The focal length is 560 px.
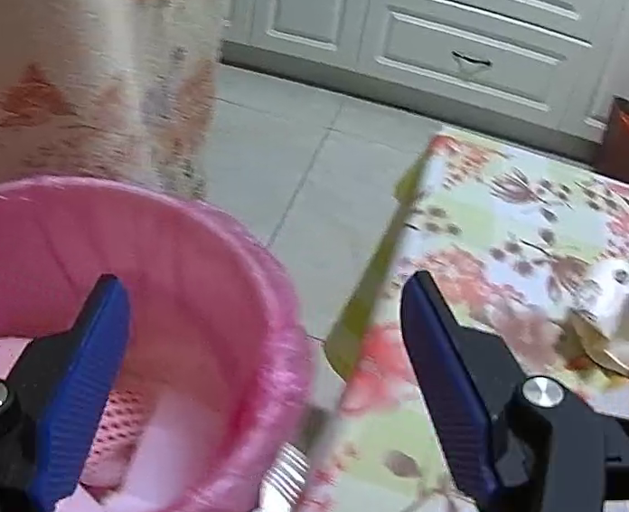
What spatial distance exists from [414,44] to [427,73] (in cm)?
10.5

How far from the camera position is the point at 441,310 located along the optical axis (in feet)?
0.349

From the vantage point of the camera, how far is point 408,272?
0.412 m

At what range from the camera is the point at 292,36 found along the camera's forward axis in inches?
68.70

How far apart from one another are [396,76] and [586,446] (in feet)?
5.872

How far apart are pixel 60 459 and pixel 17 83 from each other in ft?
0.895

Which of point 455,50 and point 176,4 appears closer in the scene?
point 176,4

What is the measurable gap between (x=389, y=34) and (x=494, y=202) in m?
1.327

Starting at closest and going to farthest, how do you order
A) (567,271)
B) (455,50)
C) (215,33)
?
(567,271) → (215,33) → (455,50)

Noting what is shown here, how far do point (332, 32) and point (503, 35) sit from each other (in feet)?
1.829

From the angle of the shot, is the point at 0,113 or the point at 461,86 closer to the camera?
the point at 0,113

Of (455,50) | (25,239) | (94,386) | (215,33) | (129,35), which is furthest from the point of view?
(455,50)

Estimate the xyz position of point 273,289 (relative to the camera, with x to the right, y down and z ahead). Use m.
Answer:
(-0.020, 0.017, 0.278)

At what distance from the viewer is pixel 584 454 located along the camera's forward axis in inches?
2.75

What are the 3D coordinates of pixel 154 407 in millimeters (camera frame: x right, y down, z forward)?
(-103, 104, 355)

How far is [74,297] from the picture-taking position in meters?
0.373

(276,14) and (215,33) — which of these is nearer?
(215,33)

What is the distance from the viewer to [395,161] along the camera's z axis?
1612 mm

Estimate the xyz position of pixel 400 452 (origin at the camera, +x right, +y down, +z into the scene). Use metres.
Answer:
(0.051, 0.115, 0.307)

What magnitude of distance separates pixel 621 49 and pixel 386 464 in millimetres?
1657

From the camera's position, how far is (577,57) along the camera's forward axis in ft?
5.013

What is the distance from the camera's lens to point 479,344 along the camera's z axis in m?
0.097

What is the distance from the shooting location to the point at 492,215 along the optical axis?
0.479m
